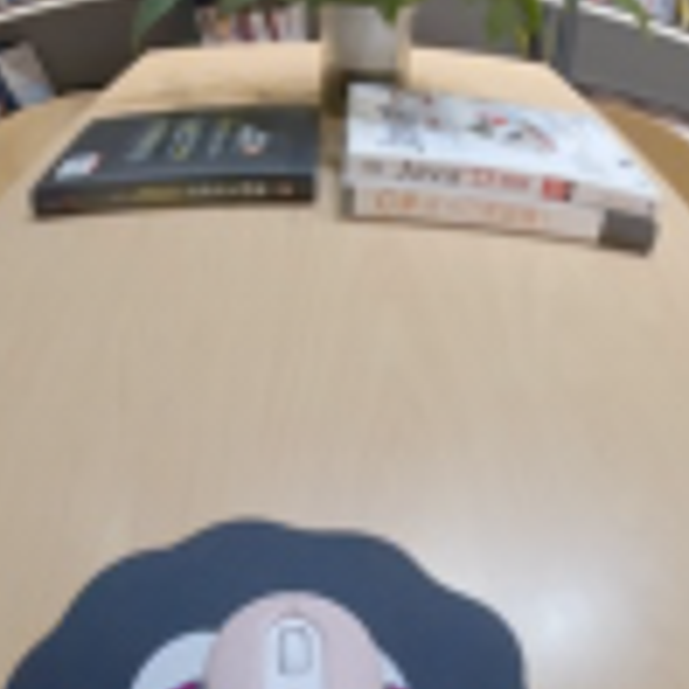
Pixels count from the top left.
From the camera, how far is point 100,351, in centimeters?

35.1cm.

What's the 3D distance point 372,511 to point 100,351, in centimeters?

19.4cm.

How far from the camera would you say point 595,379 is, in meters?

0.354m.

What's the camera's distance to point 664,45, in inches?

73.7in.

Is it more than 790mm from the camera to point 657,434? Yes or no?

No.

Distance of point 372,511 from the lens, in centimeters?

27.4cm.

